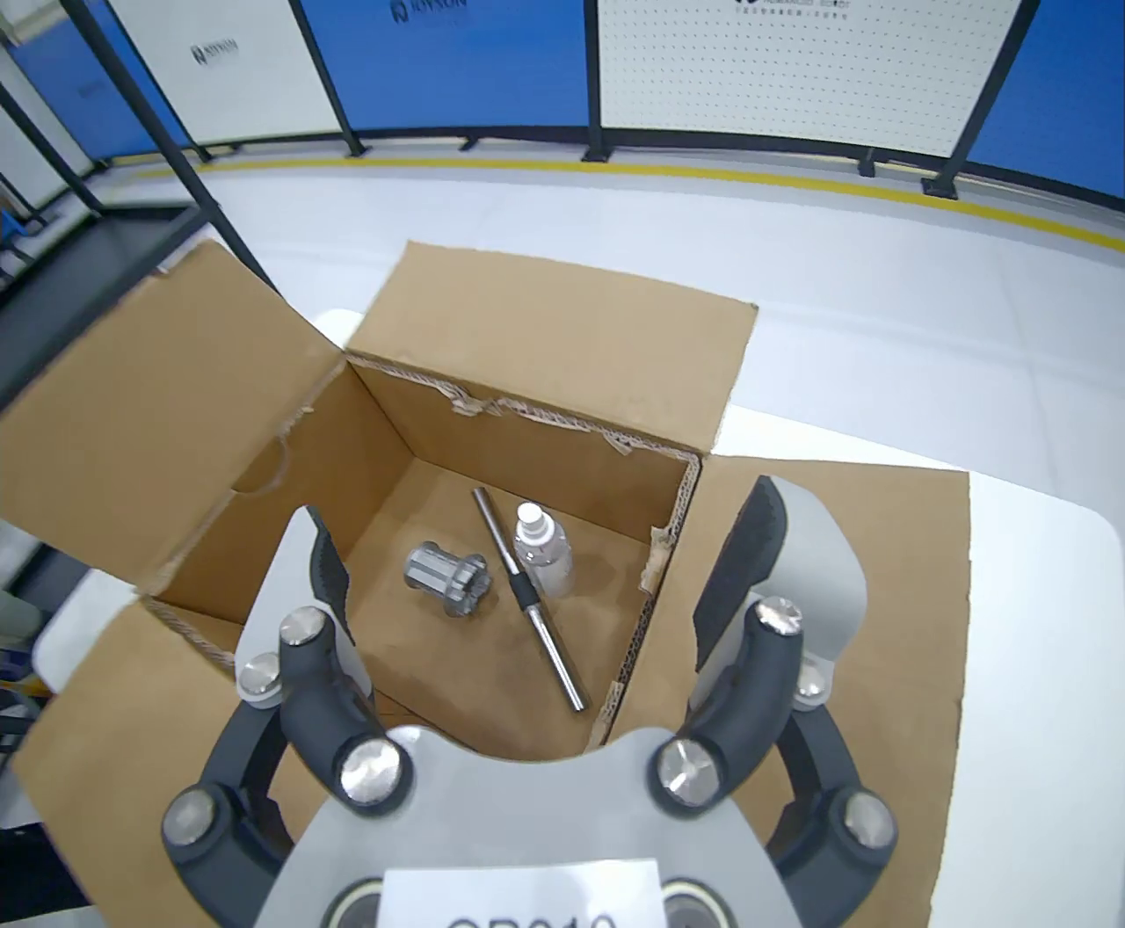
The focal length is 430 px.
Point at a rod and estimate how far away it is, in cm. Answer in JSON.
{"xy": [527, 596], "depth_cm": 36.8}
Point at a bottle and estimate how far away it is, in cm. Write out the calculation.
Pixel: (541, 554)
Edges: (519, 558), (568, 539)
Size in the image = √((568 - 519)² + (558 - 539)²) = 53 px
Actual size ≈ 3.9 cm
Depth = focal length × actual size / size in the image = 430 × 3.9 / 53 = 31.6 cm
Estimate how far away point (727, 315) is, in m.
0.293
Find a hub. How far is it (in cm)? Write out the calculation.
Pixel: (444, 582)
Edges: (411, 551), (482, 596)
Size in the image = √((482 - 411)² + (596 - 551)²) = 84 px
Actual size ≈ 7.3 cm
Depth = focal length × actual size / size in the image = 430 × 7.3 / 84 = 37.4 cm
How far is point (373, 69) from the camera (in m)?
2.020
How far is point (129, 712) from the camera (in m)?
0.223
